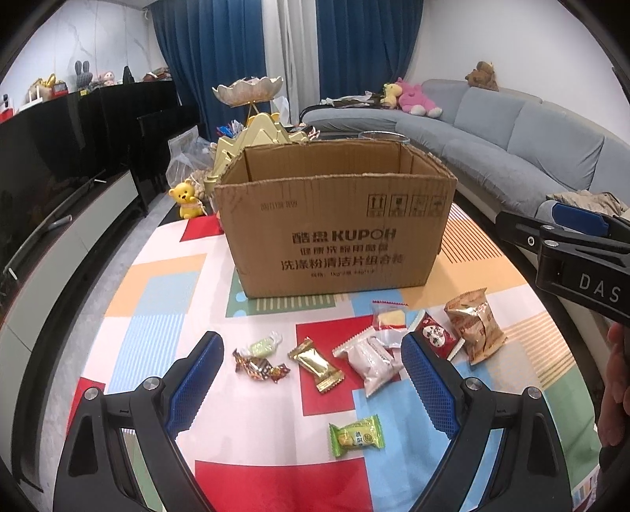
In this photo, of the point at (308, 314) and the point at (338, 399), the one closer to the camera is the point at (338, 399).
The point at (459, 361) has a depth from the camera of 21.0 cm.
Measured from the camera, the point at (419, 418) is 17.4 cm away.
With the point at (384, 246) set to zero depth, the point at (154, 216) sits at 121.7 cm.
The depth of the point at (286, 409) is 19.3 cm.
